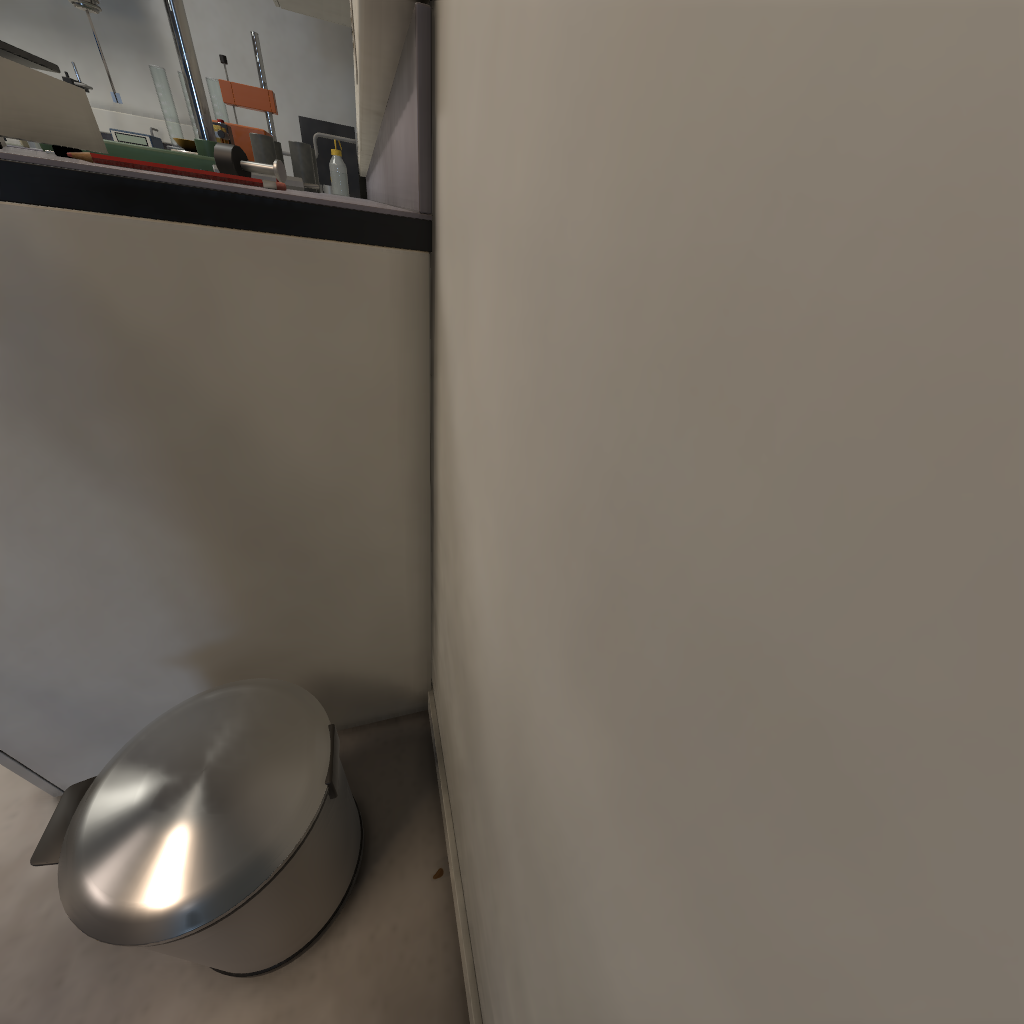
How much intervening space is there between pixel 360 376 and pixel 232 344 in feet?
0.369

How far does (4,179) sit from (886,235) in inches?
19.48

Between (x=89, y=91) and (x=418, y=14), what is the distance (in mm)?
3502

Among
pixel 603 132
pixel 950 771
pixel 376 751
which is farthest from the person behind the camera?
pixel 376 751

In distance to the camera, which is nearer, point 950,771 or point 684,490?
point 950,771

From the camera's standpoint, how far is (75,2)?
1.990ft

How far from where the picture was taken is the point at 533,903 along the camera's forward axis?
0.750 ft

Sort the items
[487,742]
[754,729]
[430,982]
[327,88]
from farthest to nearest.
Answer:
1. [327,88]
2. [430,982]
3. [487,742]
4. [754,729]

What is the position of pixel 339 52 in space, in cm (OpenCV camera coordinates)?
(-102.0, -271.8, 229.8)

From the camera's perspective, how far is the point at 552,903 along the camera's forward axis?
0.641 feet

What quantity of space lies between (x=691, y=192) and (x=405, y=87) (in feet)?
1.490

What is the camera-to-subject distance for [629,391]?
0.101m

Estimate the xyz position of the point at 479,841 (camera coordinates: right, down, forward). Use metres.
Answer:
(-0.034, 0.343, 0.404)

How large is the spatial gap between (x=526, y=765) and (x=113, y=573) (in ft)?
1.800

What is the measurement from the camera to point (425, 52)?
0.950 ft

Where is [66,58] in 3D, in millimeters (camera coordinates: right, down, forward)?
(-2347, -2389, 2046)

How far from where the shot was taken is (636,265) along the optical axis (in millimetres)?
94

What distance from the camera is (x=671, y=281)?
0.084 metres

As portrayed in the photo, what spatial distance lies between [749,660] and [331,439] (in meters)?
0.461

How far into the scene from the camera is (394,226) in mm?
345

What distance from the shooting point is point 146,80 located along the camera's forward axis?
2.160m

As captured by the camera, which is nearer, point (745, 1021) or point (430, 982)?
point (745, 1021)

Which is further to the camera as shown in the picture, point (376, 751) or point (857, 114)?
point (376, 751)
